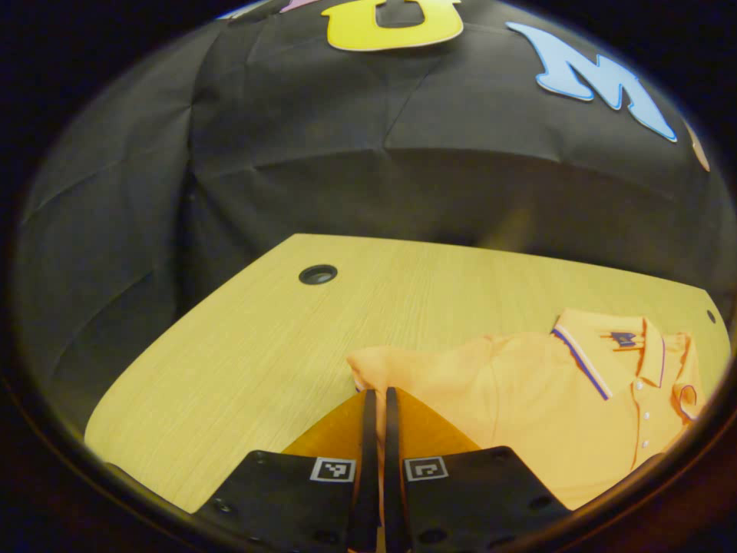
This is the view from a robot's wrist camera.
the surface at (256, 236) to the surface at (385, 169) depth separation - 19.6 centimeters.
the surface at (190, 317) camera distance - 24.8 centimeters.
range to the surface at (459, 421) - 13.5 centimeters.
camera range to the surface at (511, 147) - 26.6 centimeters.
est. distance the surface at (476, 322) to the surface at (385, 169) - 30.1 centimeters.
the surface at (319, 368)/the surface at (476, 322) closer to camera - The surface at (319, 368).
